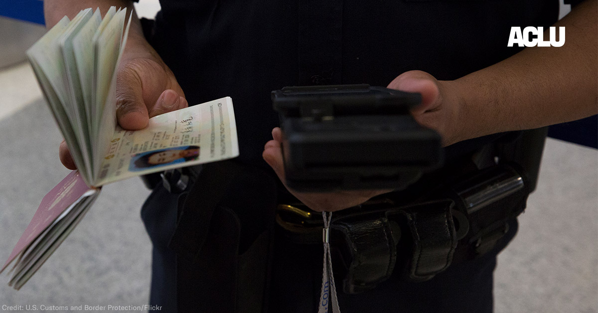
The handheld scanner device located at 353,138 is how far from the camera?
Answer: 50.0cm
